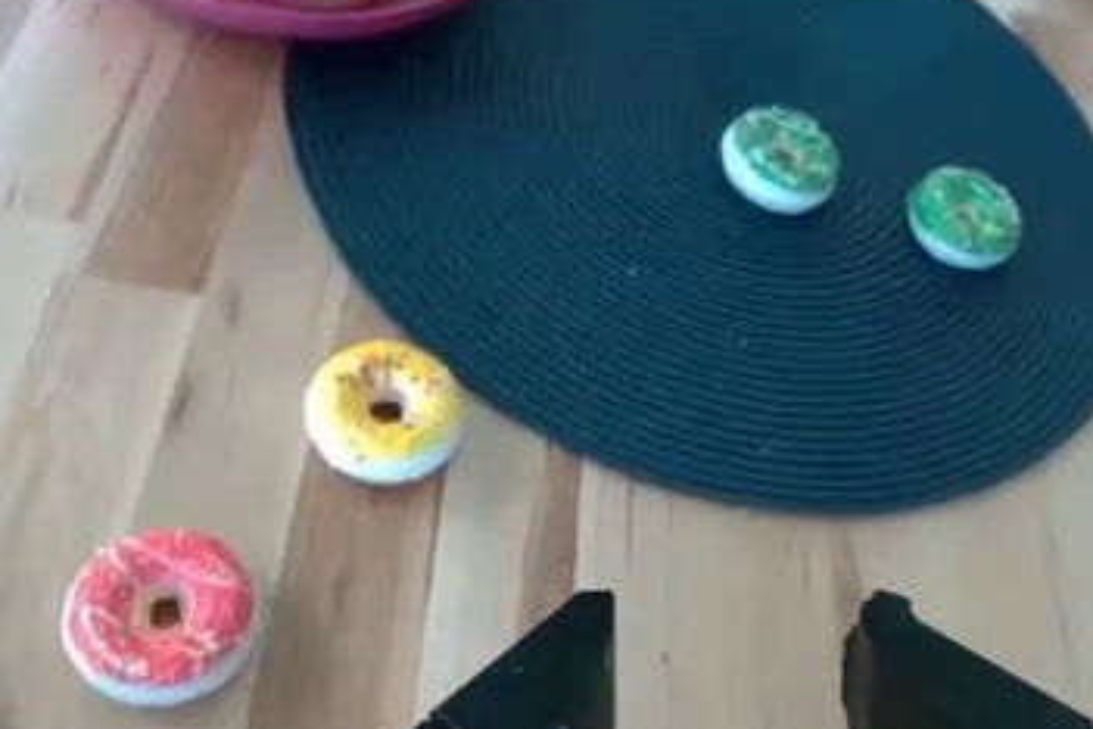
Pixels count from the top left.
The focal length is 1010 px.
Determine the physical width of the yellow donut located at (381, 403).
That'd be about 46 millimeters.

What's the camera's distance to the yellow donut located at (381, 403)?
Approximately 324 millimeters.

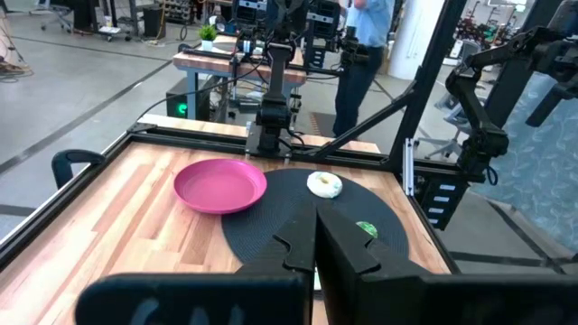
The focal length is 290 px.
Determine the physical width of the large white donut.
That'd be about 82 millimeters.

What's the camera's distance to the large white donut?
Approximately 699 millimeters.

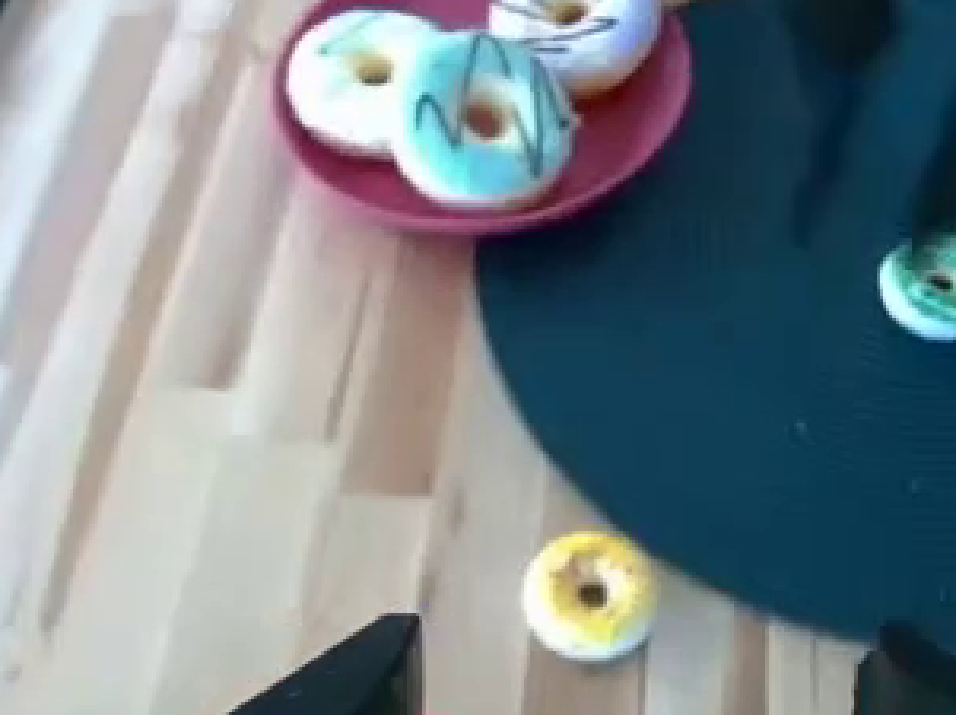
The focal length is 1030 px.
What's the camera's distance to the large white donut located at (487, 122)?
Approximately 447 millimeters.

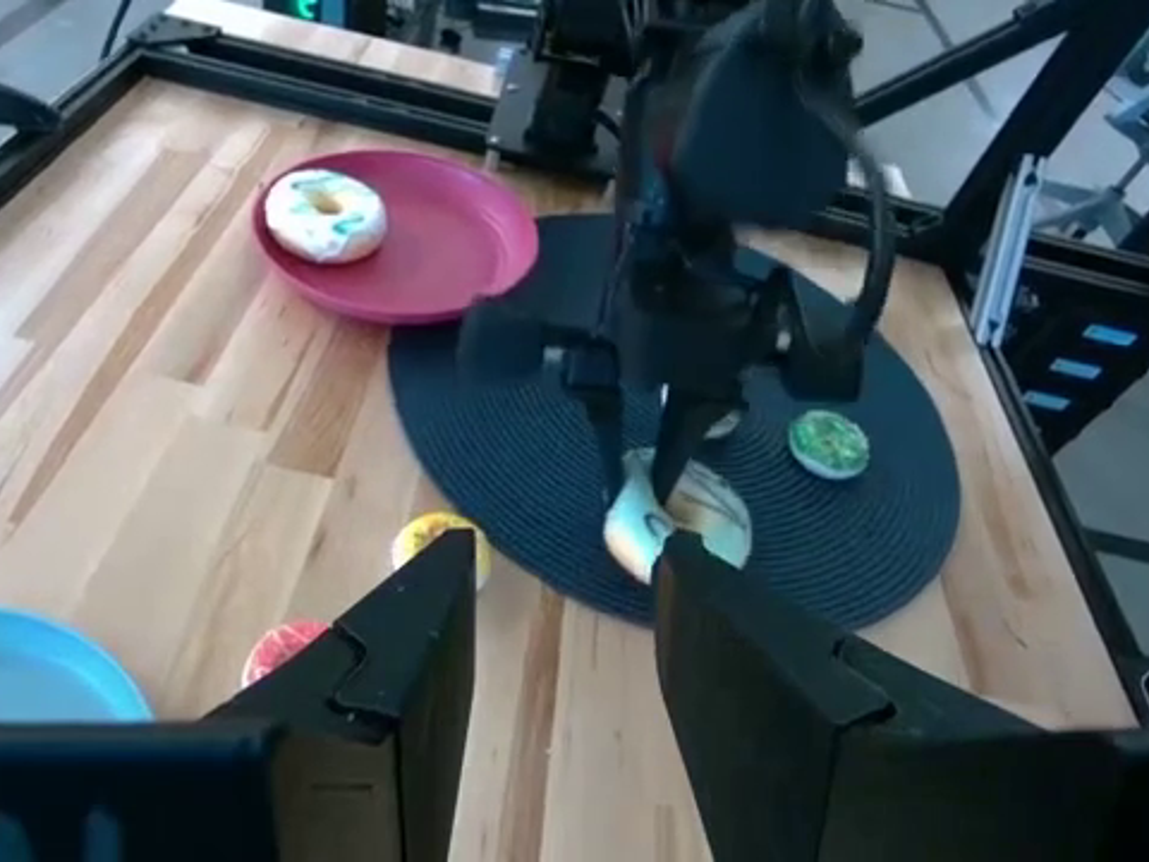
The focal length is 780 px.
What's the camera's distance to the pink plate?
Approximately 569 millimeters.

